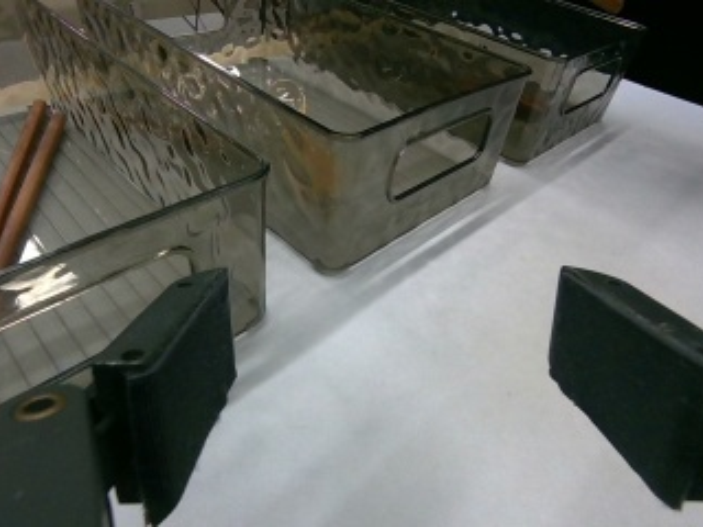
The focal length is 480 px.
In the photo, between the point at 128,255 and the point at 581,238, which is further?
the point at 581,238

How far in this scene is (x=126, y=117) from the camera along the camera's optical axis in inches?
9.44

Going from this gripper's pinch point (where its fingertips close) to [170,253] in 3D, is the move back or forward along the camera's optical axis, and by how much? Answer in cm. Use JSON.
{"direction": "forward", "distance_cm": 3.5}

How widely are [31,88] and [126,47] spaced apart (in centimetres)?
9.0

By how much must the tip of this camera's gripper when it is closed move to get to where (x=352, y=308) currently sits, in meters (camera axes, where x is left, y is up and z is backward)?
(0.010, -0.013, -0.110)

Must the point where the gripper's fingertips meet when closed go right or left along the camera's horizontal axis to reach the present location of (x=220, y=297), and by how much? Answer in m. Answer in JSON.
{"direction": "left", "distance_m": 0.036}

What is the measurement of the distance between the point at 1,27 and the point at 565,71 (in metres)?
0.35

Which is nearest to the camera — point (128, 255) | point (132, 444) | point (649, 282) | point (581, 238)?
point (132, 444)

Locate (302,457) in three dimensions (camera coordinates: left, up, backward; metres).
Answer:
(0.017, -0.068, -0.168)

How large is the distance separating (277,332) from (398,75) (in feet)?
0.71

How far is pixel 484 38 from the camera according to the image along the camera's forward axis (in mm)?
314

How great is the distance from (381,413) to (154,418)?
0.13 meters

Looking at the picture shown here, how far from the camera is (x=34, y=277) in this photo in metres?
0.12

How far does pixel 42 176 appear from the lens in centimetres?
26.2

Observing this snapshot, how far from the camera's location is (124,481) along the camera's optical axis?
6.7 centimetres

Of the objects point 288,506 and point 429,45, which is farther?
point 429,45

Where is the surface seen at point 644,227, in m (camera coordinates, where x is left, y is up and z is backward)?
(-0.187, 0.023, -0.300)

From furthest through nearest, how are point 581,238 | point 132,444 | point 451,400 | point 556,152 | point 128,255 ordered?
point 556,152
point 581,238
point 451,400
point 128,255
point 132,444

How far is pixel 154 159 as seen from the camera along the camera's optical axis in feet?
0.76

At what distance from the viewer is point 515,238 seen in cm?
27.7

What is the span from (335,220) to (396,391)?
79mm

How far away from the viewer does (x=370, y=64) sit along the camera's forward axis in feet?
1.15

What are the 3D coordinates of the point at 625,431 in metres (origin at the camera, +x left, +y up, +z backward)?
(-0.047, -0.029, -0.081)

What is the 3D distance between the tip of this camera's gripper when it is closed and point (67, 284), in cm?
8.9

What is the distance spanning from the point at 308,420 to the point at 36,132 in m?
0.26

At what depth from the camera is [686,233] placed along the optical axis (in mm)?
300

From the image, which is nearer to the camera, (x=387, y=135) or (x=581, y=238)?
(x=387, y=135)
